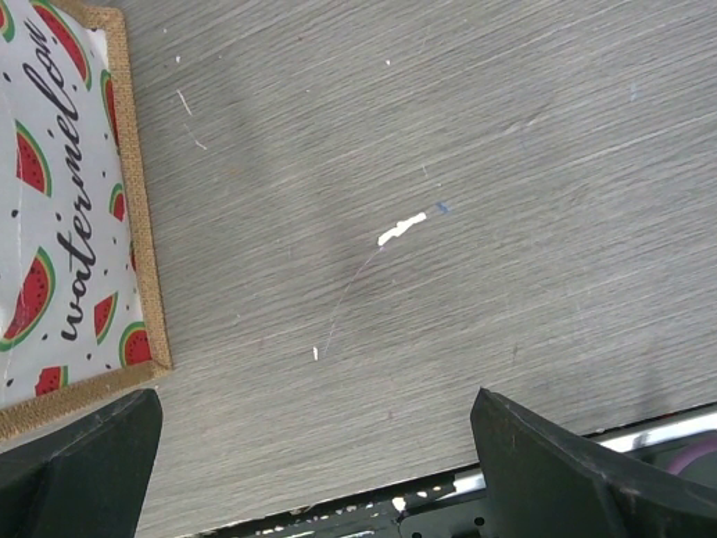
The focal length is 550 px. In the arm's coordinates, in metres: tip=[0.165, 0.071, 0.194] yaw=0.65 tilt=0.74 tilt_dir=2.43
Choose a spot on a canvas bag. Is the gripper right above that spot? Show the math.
Canvas bag: pixel (70, 336)
Going straight down, the gripper lands at: (377, 321)
Gap right in the picture ≈ -0.148 m
Gap up in the picture ≈ 0.001 m
Picture right, in the arm's axes = (cos(yaw), sin(yaw)) = (cos(0.65), sin(0.65)) = (0.796, 0.605)
Picture up, in the arm's axes = (-sin(yaw), cos(yaw)) = (-0.605, 0.796)
Move = gap right · picture right + gap up · picture up = -0.148 · (0.796, 0.605) + 0.001 · (-0.605, 0.796) = (-0.118, -0.089) m
Target = tip + move = (0.165, 0.071) + (-0.118, -0.089) = (0.047, -0.018) m
Length of the move = √((-0.118)² + (-0.089)²) = 0.148 m
Lined up (within 0.02 m)? 0.148 ≥ 0.02, so no
